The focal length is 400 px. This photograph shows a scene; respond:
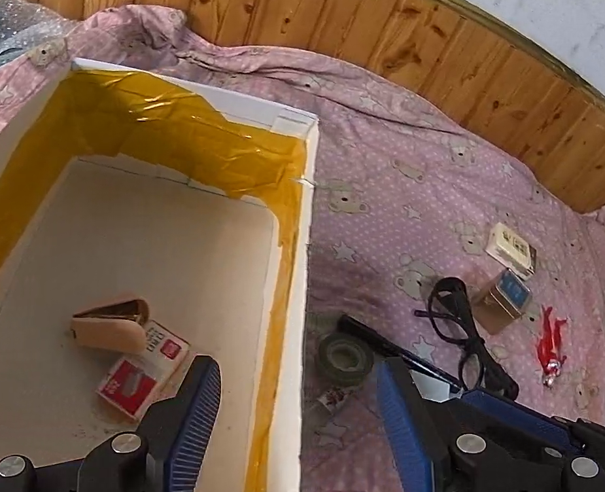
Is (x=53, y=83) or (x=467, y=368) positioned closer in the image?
(x=53, y=83)

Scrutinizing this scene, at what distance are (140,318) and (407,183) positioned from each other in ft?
1.239

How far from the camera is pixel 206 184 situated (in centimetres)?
38.8

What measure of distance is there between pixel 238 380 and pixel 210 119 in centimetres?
21.7

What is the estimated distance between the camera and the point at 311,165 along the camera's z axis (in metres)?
0.281

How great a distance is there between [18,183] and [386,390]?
0.976 feet

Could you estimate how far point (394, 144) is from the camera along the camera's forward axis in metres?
0.549

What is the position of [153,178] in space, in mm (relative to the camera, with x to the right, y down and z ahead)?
(-148, -68, 378)

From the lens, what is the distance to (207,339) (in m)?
0.304

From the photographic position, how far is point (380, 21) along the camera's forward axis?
49.7cm

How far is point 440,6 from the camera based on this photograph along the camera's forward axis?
0.465 m

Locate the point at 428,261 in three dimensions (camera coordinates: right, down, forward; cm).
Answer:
(14.5, 1.7, 44.5)

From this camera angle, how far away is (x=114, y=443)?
7.3 cm

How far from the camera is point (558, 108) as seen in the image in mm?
546

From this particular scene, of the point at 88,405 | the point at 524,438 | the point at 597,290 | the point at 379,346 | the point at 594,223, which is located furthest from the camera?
the point at 594,223

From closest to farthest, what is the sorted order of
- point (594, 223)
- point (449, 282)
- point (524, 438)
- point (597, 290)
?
point (524, 438) → point (449, 282) → point (597, 290) → point (594, 223)

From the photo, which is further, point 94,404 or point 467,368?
point 467,368

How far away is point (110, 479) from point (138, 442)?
0.040 ft

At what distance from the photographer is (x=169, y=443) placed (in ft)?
0.251

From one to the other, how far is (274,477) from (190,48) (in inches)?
22.21

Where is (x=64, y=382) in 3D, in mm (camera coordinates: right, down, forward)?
(-172, 97, 241)

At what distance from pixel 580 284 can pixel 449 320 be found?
327 mm

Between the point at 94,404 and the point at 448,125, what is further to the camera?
the point at 448,125
